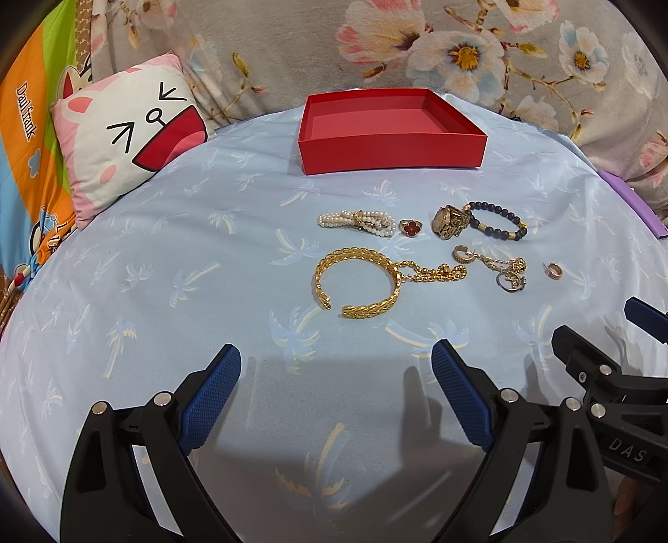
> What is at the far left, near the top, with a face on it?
It is a white and pink pillow with a laughing cartoon face.
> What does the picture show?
Assorted jewelry and an open red box lie on a light blue patterned cloth in front of a black gripper.
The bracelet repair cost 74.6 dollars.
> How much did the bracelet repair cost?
74.6 dollars
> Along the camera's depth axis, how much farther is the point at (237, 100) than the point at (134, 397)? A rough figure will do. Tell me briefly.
I'd say 14in.
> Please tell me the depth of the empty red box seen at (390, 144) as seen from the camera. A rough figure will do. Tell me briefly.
Close to 11in.
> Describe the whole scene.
A light blue cloth with a leafy pattern is spread out, with a red open box and several pieces of jewelry on it. A cartoon pillow sits to the left, and a floral fabric hangs or lies behind. Black gripper arms with blue pads reach in from the bottom and right.
